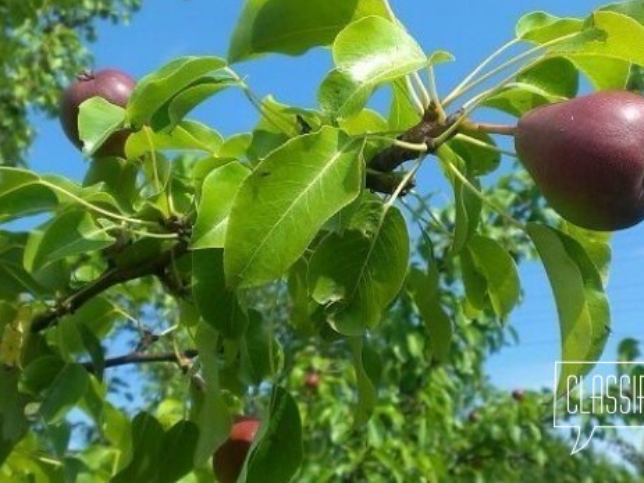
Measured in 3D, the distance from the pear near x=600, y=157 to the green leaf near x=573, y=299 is 0.075 m.
